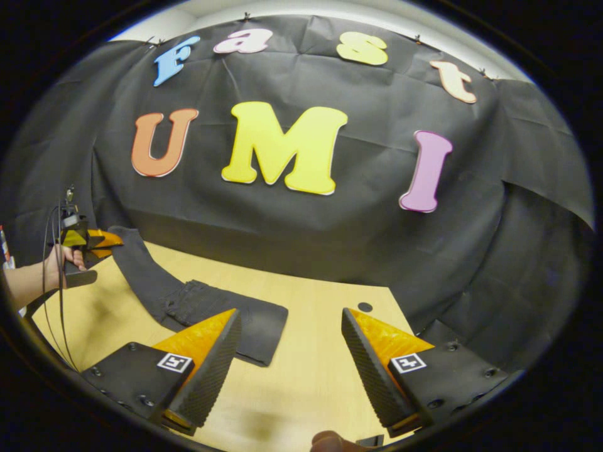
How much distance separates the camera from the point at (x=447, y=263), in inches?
Roughly 24.7 inches

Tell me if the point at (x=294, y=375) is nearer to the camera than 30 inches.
Yes

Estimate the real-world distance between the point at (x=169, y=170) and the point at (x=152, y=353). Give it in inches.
Roughly 27.3 inches

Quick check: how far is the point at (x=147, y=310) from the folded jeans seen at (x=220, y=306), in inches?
Roughly 8.1 inches

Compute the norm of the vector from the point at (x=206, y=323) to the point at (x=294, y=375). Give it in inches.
Roughly 13.6 inches

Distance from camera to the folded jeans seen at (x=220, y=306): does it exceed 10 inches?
Yes

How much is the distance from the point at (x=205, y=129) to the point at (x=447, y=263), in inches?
Roughly 40.5 inches

